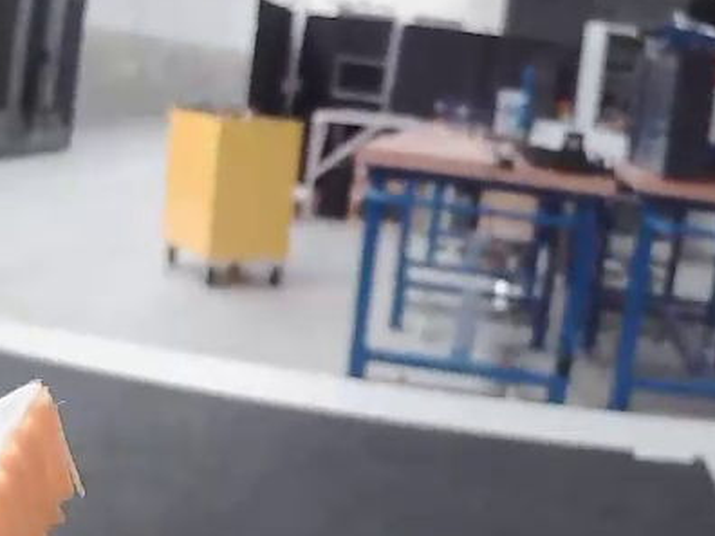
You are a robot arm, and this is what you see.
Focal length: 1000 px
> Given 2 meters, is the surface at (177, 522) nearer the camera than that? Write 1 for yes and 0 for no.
1
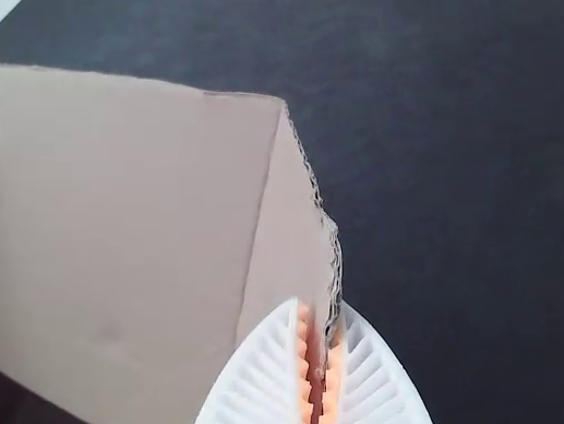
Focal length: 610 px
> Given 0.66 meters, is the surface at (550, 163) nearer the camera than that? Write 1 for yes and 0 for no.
1
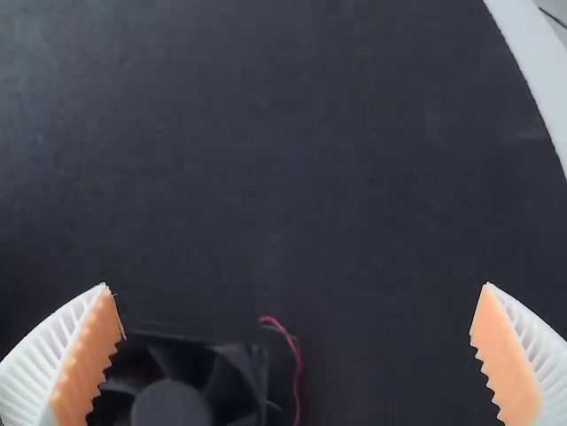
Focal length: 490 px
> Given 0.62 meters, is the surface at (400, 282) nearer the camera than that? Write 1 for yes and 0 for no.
1
